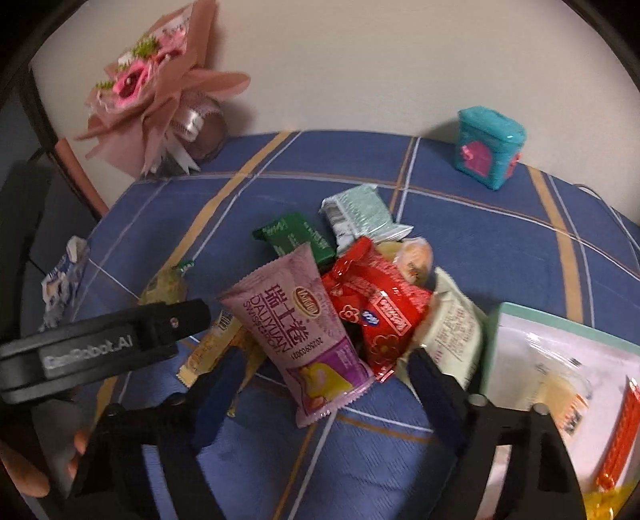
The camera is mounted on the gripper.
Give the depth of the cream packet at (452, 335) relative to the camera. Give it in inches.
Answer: 5.1 inches
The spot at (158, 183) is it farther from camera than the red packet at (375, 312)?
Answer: yes
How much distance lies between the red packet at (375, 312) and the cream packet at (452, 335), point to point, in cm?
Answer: 4.9 centimetres
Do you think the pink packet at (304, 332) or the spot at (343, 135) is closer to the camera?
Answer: the pink packet at (304, 332)
